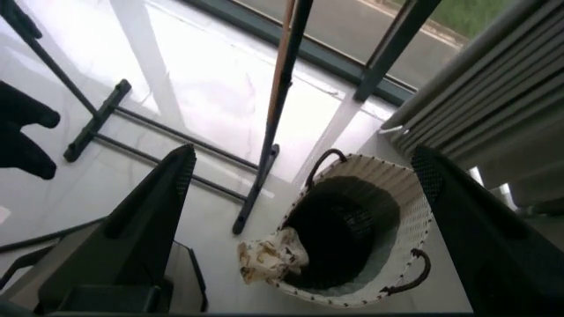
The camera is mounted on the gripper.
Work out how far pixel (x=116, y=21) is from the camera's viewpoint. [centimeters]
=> 133.6
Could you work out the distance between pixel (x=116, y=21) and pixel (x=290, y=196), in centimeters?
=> 116.0
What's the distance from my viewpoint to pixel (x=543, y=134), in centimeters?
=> 96.9
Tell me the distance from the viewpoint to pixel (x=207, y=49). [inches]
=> 53.2
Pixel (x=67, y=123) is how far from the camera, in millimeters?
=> 1152
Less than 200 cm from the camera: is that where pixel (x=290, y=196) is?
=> yes
